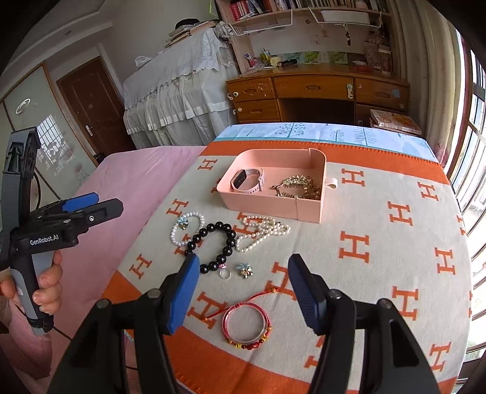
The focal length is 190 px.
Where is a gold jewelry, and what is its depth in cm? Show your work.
Pixel: (296, 181)
Opposite edges: (277, 185), (321, 188)
Span in the image = sqrt((321 - 277)**2 + (188 - 185)**2) = 44 px
Actual span ~ 8.0 cm
Depth = focal length * actual span / span in the image = 190 * 8.0 / 44 = 34.5 cm
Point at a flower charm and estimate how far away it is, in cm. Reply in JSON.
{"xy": [245, 268], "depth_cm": 24.5}
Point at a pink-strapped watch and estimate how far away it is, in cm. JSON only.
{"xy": [238, 179], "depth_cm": 36.1}
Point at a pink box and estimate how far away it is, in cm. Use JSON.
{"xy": [279, 164], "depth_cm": 37.2}
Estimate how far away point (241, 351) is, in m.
0.178
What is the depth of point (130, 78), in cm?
149.9
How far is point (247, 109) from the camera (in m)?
1.189
